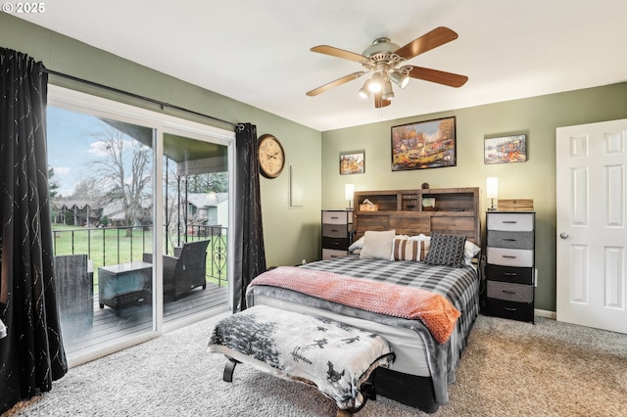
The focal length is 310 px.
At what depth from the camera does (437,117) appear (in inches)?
169

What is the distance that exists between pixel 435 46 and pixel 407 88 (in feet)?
4.99

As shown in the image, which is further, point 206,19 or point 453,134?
point 453,134

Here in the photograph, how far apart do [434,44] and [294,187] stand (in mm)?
3043

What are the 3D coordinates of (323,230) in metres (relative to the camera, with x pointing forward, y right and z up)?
(4.81, 0.16, -0.34)

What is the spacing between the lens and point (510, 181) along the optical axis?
386 cm

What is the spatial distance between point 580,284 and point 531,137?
1.73 metres

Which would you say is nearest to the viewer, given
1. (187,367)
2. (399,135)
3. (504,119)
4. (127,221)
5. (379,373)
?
(379,373)

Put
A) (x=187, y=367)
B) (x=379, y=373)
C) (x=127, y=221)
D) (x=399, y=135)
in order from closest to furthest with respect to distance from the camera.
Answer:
(x=379, y=373) < (x=187, y=367) < (x=127, y=221) < (x=399, y=135)

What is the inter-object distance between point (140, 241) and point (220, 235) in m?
1.01

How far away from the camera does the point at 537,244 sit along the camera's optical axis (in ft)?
12.2

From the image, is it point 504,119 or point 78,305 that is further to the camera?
point 504,119

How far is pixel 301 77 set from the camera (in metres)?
3.17

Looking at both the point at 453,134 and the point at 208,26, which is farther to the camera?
the point at 453,134

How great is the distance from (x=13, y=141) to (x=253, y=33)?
178 centimetres

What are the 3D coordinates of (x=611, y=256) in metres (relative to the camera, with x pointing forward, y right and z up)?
(3.21, 3.07, -0.50)

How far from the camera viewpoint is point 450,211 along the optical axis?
4.04m

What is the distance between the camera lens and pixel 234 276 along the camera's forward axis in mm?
3740

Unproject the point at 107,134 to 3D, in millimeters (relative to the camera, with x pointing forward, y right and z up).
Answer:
(2826, -1868, 670)

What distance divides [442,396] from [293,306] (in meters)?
1.20

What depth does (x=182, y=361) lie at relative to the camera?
8.46 ft

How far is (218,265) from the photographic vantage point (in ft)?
13.1

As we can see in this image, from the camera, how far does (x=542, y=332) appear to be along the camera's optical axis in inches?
124
